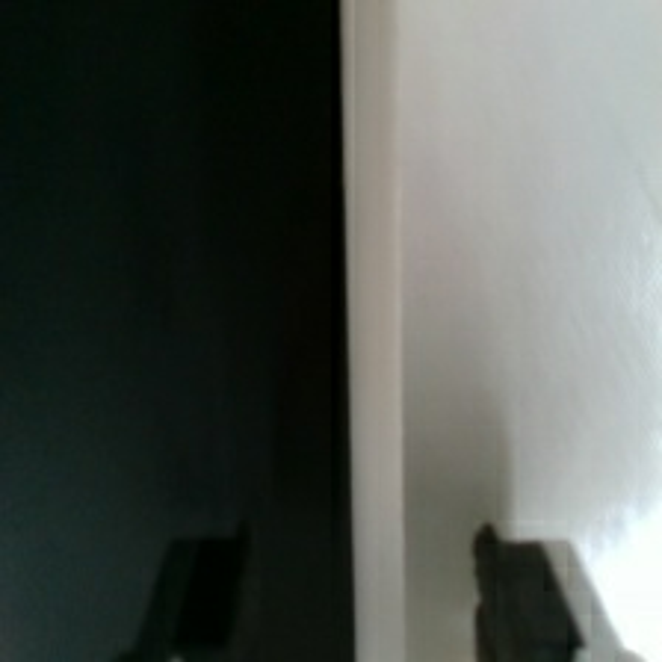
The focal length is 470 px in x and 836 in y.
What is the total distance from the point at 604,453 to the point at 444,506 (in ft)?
0.110

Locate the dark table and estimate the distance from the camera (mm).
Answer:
[149, 297], 86 mm

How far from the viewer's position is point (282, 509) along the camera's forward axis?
9.1cm

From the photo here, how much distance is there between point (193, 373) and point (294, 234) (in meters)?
0.024

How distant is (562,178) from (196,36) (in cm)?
6.5

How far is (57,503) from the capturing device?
0.302 ft

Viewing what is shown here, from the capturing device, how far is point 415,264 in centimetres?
8.2

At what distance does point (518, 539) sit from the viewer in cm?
8.8

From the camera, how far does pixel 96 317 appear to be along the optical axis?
3.42 inches

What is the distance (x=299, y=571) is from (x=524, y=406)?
4.6 cm

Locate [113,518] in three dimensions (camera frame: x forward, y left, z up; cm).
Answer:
(9.2, 4.4, -2.1)

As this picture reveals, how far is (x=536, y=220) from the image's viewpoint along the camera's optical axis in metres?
0.084

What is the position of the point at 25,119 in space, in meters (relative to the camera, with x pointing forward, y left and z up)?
(0.082, 0.054, 0.020)

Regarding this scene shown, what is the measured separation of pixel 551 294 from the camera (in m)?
0.086

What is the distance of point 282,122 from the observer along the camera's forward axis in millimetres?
82
